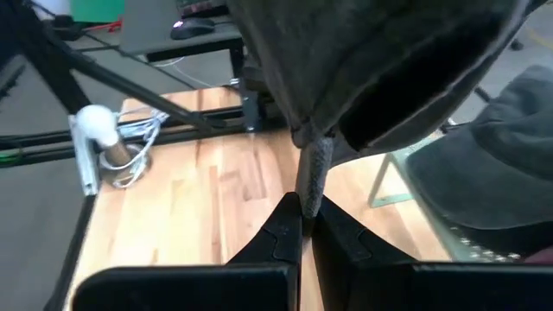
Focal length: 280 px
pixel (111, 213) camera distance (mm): 503
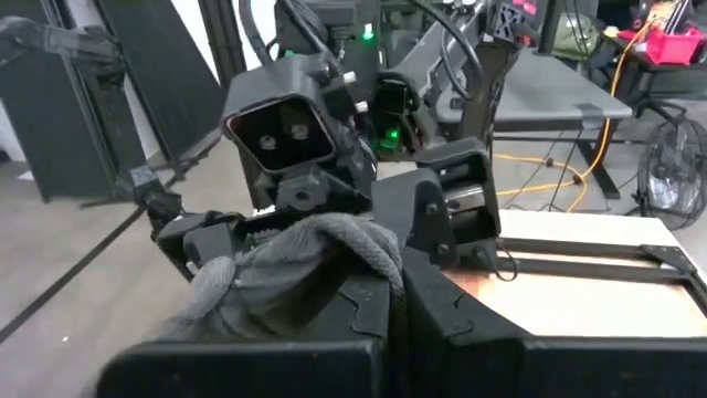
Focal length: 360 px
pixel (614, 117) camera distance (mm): 846
